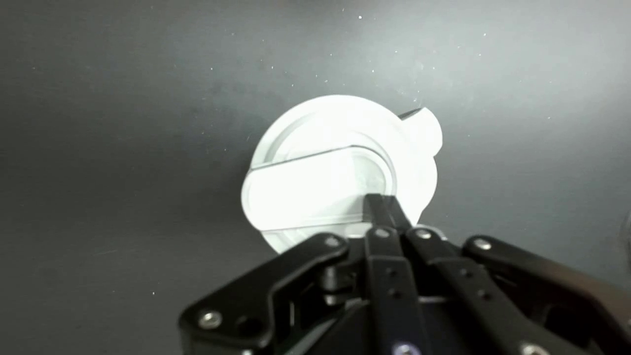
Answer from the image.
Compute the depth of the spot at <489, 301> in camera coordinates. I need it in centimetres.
8.7 cm
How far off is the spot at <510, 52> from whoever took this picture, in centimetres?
41.1 cm
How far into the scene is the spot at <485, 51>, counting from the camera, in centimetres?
40.9 cm
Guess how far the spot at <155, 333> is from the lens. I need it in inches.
16.1 in
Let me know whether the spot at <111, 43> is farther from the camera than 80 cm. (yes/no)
No
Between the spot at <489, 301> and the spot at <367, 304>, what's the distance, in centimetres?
2.9 cm
